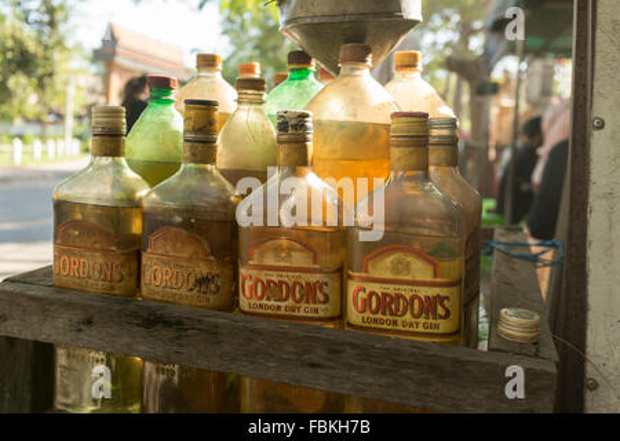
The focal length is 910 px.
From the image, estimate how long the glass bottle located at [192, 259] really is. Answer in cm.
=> Around 26.5 cm
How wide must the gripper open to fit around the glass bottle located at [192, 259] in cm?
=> Around 8.0 cm
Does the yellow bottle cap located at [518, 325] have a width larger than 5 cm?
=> Nope
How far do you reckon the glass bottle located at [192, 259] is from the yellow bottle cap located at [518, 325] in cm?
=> Around 27.6 cm
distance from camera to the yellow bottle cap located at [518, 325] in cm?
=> Around 73.8 cm
